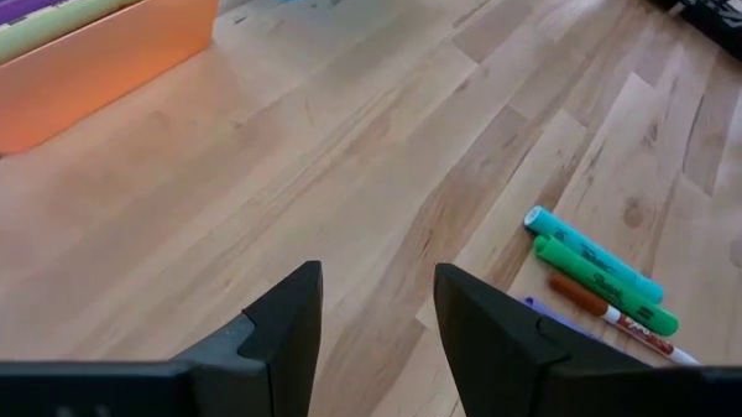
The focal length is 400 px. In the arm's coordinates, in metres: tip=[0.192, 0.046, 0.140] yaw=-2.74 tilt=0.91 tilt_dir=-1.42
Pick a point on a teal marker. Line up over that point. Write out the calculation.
Teal marker: at (542, 222)
Where the gripper would land: (289, 368)
Offset right in the picture ≈ 0.186 m
Offset up in the picture ≈ 0.112 m
Picture right, in the arm's axes = (cos(yaw), sin(yaw)) = (cos(-2.74), sin(-2.74)) = (-0.920, -0.391)
Picture up, in the arm's axes = (-sin(yaw), cos(yaw)) = (0.391, -0.920)
Move = offset right × picture right + offset up × picture up = 0.186 × (-0.920, -0.391) + 0.112 × (0.391, -0.920) = (-0.127, -0.176) m
Goal = tip + move = (0.192, 0.046) + (-0.127, -0.176) = (0.065, -0.130) m
Distance to move = √((-0.127)² + (-0.176)²) = 0.217 m
Lined up before the move (within 0.02 m)? 0.217 ≥ 0.02, so no
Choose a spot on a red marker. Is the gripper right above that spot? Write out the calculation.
Red marker: at (573, 291)
Where the gripper would land: (289, 368)
Offset right in the picture ≈ 0.205 m
Offset up in the picture ≈ 0.062 m
Picture right, in the arm's axes = (cos(yaw), sin(yaw)) = (cos(-2.74), sin(-2.74)) = (-0.920, -0.391)
Picture up, in the arm's axes = (-sin(yaw), cos(yaw)) = (0.391, -0.920)
Move = offset right × picture right + offset up × picture up = 0.205 × (-0.920, -0.391) + 0.062 × (0.391, -0.920) = (-0.164, -0.137) m
Goal = tip + move = (0.192, 0.046) + (-0.164, -0.137) = (0.028, -0.091) m
Distance to move = √((-0.164)² + (-0.137)²) = 0.214 m
Lined up (within 0.02 m)? 0.214 ≥ 0.02, so no
